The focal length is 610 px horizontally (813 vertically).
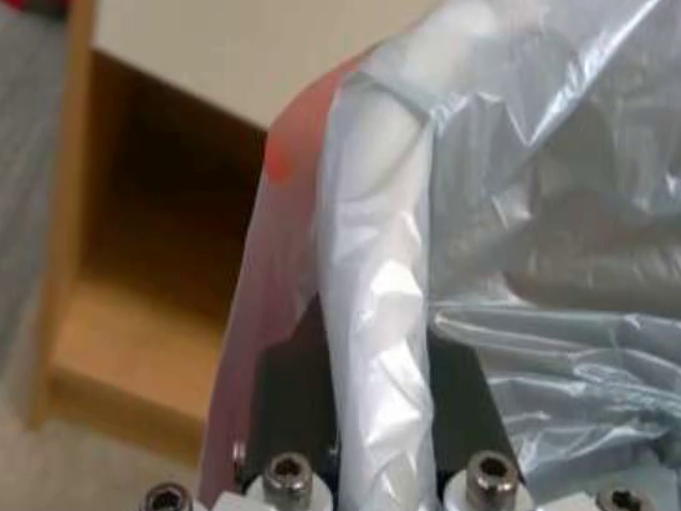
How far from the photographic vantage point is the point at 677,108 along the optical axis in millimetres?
151

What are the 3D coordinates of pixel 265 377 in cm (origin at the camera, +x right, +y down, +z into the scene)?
(-1.4, 1.7, 11.3)

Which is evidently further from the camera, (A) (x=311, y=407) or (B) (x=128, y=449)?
(B) (x=128, y=449)

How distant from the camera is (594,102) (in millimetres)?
140

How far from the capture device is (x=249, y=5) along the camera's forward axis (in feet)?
1.065

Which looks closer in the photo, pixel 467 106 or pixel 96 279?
pixel 467 106

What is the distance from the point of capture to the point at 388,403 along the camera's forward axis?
0.092m

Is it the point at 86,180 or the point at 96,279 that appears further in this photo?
the point at 96,279

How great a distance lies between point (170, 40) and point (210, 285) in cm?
26.6

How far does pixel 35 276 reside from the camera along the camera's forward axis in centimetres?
57.2

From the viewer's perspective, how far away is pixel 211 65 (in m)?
0.341

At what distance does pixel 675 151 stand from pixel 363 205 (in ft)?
0.306

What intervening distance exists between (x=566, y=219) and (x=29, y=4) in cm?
85.3

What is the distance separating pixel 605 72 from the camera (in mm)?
136

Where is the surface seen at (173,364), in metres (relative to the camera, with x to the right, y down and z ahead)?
(-0.141, 0.069, 0.500)

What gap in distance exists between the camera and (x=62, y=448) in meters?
0.483

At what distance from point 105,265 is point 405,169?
474 millimetres

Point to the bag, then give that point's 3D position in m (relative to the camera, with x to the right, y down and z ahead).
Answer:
[649, 223], at (0.081, -0.006, 0.166)
